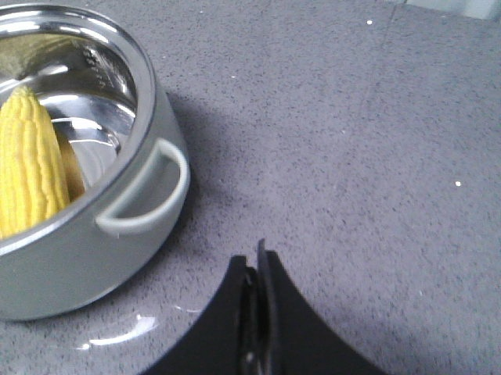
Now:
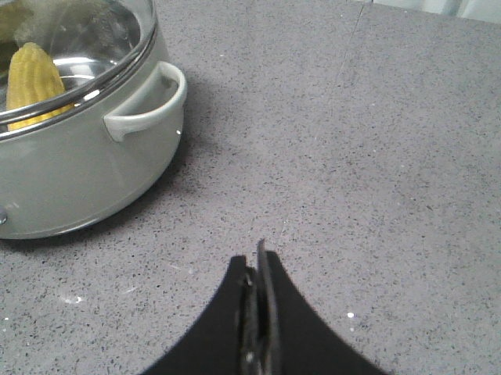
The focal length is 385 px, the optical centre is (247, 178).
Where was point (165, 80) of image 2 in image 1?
[166, 159]
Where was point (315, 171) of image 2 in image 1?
[333, 229]
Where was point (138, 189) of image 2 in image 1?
[140, 263]
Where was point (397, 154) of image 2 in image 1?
[425, 209]
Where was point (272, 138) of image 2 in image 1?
[287, 186]
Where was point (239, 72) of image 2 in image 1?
[253, 98]
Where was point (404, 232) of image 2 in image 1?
[429, 311]
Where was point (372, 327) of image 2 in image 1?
out of view
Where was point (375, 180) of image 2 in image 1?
[399, 243]
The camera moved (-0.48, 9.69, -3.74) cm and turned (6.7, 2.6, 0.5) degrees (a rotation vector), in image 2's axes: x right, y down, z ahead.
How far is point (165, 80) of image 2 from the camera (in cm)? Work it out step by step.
In image 1: (166, 159)
Lens distortion: small
Without the rotation = (166, 159) rotated by (-6.7, -2.6, -0.5) degrees = (147, 205)
Disparity in y = 205 - 80 = 125 px
Pixels from centre = 205 - 178 = 27 px
Depth = (focal length * move down - pixels from centre * move ahead) / disparity = (385 * 9.69 - 27 * (-3.74)) / 125 = (3730.65 - (-100.98)) / 125 = 3831.63 / 125 = 30.7 cm
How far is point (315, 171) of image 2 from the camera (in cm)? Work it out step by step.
In image 1: (333, 229)
Lens distortion: small
Without the rotation = (333, 229) rotated by (-6.7, -2.6, -0.5) degrees = (317, 274)
Disparity in y = 274 - 171 = 103 px
Pixels from centre = 274 - 178 = 96 px
Depth = (focal length * move down - pixels from centre * move ahead) / disparity = (385 * 9.69 - 96 * (-3.74)) / 103 = (3730.65 - (-359.04)) / 103 = 4089.69 / 103 = 39.7 cm
